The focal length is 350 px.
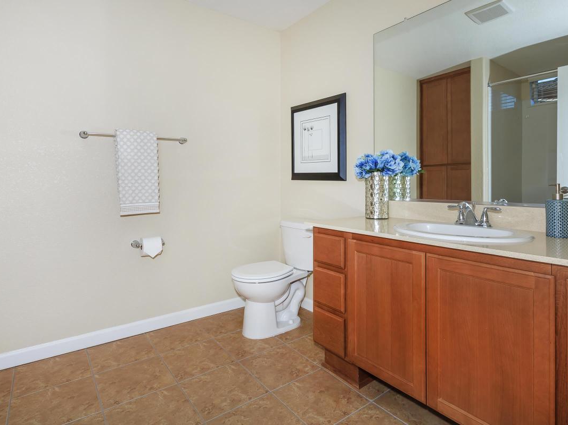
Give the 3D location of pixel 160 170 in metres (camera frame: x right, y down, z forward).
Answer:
(-0.87, -0.30, 2.50)

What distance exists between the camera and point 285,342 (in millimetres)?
2328

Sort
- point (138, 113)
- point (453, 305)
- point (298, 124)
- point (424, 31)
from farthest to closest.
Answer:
point (298, 124) → point (138, 113) → point (424, 31) → point (453, 305)

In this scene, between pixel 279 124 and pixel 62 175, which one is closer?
pixel 62 175

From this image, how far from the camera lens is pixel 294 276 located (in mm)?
2474

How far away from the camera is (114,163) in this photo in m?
2.33

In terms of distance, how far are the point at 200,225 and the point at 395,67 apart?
5.73 ft

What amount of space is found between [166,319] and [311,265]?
113cm

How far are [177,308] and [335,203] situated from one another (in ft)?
4.67

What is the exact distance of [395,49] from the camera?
6.95ft

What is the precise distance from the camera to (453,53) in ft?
6.03

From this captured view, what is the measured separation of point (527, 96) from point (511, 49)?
0.25 metres

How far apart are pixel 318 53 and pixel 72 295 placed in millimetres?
2405

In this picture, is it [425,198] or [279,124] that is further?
[279,124]

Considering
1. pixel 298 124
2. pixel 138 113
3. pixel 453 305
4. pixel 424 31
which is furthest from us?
pixel 298 124

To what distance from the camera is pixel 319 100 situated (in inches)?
105

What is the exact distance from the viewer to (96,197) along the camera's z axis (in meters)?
2.28

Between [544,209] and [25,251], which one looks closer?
[544,209]

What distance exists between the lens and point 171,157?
99.9 inches

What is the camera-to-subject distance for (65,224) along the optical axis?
7.18 feet

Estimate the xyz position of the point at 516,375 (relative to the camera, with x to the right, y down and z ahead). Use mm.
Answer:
(757, 531, 1137)

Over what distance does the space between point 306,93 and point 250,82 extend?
1.61 feet

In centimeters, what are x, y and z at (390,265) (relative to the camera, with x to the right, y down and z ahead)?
(47, 23, 152)
